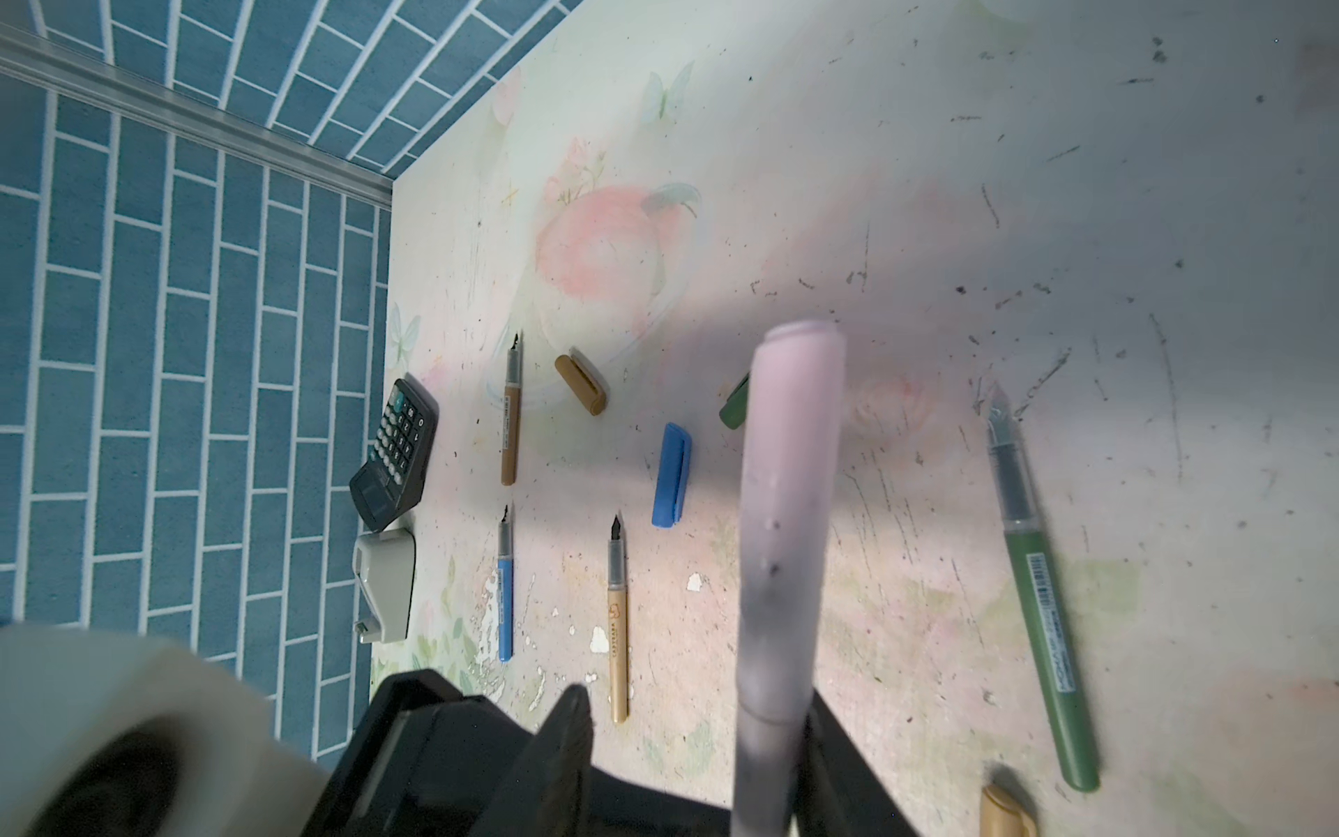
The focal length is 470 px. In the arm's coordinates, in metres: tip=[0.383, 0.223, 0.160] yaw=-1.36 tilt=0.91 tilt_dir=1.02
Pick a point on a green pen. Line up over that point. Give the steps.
Green pen: pixel (1034, 580)
Where the gripper would land: (907, 594)
Offset right in the image ≈ 0.045 m
Offset up in the image ≈ 0.012 m
Image right, in the arm's axes = (cos(yaw), sin(yaw)) = (cos(-1.36), sin(-1.36)) = (0.209, -0.978)
Image up, in the arm's axes = (-sin(yaw), cos(yaw)) = (0.978, 0.209)
Move = offset right × image right + offset up × image up = 0.045 × (0.209, -0.978) + 0.012 × (0.978, 0.209) = (0.021, -0.042) m
Goal = tip + move = (0.383, 0.223) + (0.021, -0.042) = (0.404, 0.181) m
Length of the move = √(0.021² + (-0.042)²) = 0.047 m
Lined up to begin with (within 0.02 m)? 0.047 ≥ 0.02, so no
